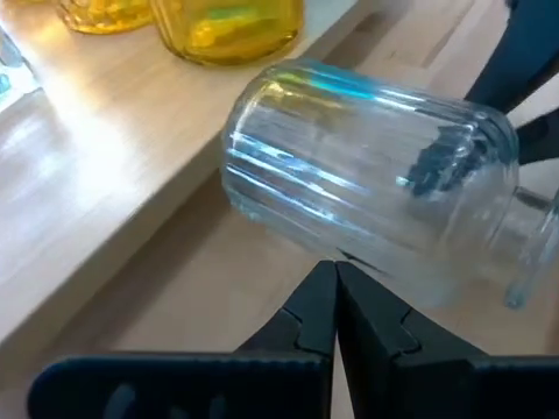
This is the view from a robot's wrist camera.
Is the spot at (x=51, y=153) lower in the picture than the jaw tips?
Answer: No.
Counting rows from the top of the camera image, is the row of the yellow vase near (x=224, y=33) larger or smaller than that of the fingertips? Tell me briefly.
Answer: The row number is smaller for the yellow vase near (x=224, y=33).
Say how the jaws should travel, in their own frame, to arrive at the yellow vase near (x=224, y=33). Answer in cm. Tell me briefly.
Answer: Move the gripper 4 centimeters to the left, 7 centimeters up and 6 centimeters forward.
